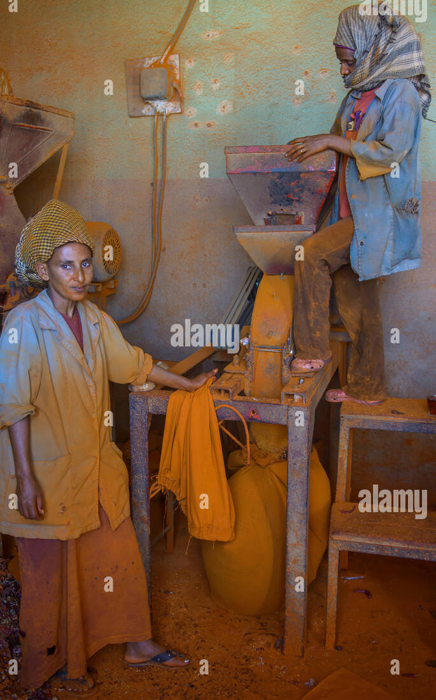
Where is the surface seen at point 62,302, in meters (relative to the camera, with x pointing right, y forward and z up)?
(-0.65, 2.68, 0.20)

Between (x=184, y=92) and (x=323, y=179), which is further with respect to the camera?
(x=184, y=92)

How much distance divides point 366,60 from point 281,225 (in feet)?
2.83

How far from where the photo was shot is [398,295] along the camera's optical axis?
393 cm

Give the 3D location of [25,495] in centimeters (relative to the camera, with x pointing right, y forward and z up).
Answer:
(-76, 249, -58)

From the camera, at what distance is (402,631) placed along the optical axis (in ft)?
10.1

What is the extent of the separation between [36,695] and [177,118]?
335cm

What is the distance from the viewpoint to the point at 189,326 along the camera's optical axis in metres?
4.40

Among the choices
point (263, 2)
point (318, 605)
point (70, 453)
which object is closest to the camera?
point (70, 453)

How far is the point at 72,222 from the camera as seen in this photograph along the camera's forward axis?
2.63 m

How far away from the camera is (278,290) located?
3.11m

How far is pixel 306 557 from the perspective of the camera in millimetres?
2832

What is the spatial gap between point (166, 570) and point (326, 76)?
9.98ft

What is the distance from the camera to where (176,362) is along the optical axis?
171 inches

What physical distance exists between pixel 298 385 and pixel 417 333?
1432 mm

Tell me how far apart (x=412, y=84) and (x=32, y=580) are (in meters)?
2.74

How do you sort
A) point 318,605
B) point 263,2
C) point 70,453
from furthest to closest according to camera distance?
point 263,2 → point 318,605 → point 70,453

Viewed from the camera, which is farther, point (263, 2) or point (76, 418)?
point (263, 2)

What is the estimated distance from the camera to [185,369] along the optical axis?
11.2ft

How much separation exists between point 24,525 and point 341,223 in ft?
6.52

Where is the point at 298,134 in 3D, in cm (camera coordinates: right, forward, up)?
(49, 394, 131)

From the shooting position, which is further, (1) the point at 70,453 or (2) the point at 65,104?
(2) the point at 65,104

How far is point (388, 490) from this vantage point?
13.5 ft
